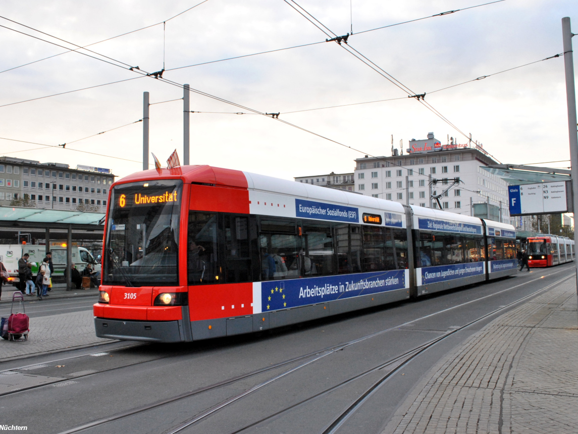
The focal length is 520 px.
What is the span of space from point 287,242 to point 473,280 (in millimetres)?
15458

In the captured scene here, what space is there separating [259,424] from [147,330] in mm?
3768

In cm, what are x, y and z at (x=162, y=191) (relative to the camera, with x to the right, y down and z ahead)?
(-214, -43, 873)

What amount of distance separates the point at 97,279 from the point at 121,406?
24.2 m

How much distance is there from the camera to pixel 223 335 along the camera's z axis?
894 cm

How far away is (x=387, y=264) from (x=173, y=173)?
833cm

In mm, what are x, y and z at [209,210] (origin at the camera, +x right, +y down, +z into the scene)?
(-1376, -113, 8902)

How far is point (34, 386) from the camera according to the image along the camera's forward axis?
21.2 ft

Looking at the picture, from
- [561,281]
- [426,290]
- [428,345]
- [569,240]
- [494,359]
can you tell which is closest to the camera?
[494,359]

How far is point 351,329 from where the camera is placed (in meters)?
11.4

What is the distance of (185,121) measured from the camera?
15.4 m

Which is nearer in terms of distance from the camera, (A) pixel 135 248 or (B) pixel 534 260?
(A) pixel 135 248

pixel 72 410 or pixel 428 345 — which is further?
pixel 428 345

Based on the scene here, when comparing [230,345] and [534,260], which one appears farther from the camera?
[534,260]

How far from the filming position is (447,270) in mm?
20074

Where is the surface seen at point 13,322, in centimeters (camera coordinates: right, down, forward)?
(-521, 199, 978)

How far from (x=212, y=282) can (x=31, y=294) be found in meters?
17.7

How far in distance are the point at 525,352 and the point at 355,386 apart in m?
3.28

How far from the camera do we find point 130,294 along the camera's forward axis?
27.9 feet

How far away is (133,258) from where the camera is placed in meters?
8.69

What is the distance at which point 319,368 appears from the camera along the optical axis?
750 centimetres

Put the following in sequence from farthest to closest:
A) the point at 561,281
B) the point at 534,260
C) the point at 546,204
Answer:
the point at 534,260 → the point at 561,281 → the point at 546,204

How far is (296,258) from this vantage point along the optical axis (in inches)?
432
